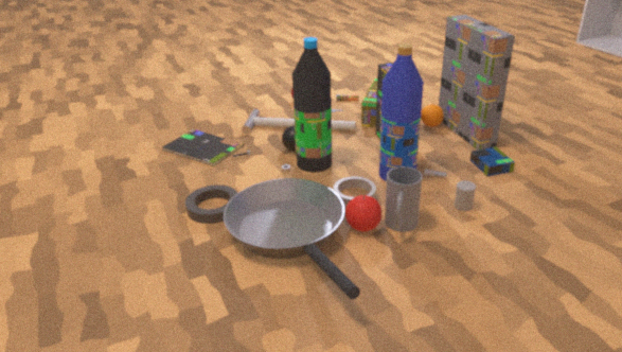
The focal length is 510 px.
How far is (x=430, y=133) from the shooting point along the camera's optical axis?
4.575ft

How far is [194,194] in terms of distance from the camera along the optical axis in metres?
1.13

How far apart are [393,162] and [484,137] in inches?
11.49

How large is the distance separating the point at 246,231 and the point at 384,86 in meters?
0.42

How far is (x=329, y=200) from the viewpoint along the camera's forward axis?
1.08 m

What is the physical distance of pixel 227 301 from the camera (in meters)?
0.88

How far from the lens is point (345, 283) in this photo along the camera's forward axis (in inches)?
31.74

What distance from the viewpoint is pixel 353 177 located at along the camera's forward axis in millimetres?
1165

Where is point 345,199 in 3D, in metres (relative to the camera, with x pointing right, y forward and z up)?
(0.075, 1.096, -0.051)

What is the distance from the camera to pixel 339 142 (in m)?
1.36

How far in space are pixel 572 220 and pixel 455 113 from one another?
446 millimetres

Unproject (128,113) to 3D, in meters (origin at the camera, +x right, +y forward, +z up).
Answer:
(-0.546, 1.563, 0.186)

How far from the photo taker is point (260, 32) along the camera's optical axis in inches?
89.85

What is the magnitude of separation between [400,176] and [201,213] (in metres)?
0.41

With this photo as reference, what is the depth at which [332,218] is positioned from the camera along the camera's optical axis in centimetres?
105.6

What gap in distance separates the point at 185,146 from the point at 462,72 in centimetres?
73.9

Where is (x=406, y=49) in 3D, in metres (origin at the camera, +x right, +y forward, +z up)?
(0.196, 1.043, 0.260)

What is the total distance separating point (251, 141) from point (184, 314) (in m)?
0.61
